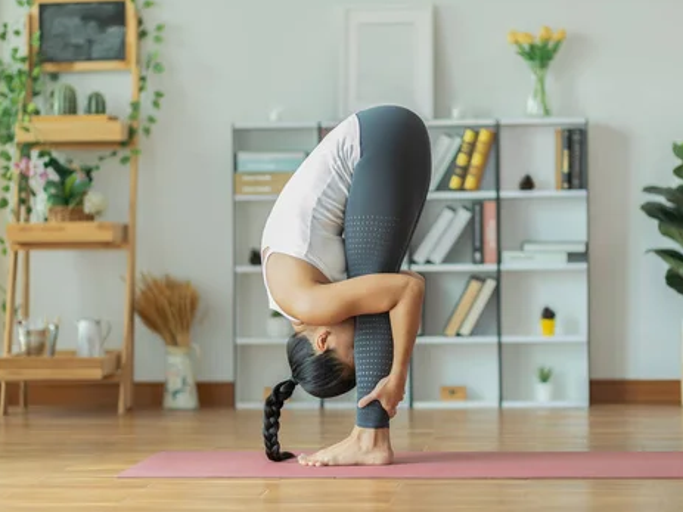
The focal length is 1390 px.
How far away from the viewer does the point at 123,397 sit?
637cm

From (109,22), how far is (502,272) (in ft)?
7.35

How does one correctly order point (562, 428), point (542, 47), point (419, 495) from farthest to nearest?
point (542, 47)
point (562, 428)
point (419, 495)

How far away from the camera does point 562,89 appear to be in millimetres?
6604

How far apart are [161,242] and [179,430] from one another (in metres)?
1.48

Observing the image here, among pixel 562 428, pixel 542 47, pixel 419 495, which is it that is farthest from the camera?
pixel 542 47

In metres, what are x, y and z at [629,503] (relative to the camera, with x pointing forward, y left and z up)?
(3.38, -0.70, -0.61)

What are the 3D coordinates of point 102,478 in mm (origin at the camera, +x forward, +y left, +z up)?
(4021, 692, -645)

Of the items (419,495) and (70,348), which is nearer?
(419,495)

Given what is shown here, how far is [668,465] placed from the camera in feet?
13.3

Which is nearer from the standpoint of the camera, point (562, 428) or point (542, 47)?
point (562, 428)

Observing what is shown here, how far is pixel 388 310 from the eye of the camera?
3.97 meters

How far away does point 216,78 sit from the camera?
22.1 feet

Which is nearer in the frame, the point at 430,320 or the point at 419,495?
the point at 419,495

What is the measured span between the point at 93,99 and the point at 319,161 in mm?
2629

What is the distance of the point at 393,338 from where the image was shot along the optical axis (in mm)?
3987

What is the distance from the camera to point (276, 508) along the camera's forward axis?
3.40 m

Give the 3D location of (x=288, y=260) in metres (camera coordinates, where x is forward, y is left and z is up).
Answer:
(4.04, 0.15, -0.01)

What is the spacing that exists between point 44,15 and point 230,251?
146 centimetres

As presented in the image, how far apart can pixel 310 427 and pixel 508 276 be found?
5.02 feet

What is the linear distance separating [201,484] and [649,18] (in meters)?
3.76

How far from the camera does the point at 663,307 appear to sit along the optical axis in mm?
6597

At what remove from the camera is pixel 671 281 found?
6.34 meters
